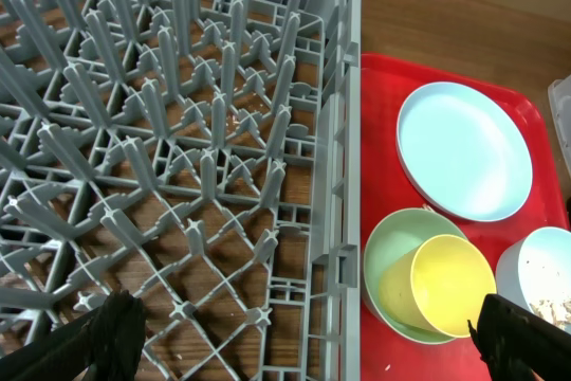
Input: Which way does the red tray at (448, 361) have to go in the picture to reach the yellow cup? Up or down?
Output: up
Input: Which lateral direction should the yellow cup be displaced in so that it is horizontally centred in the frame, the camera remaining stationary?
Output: left
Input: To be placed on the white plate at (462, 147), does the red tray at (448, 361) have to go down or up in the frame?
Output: up
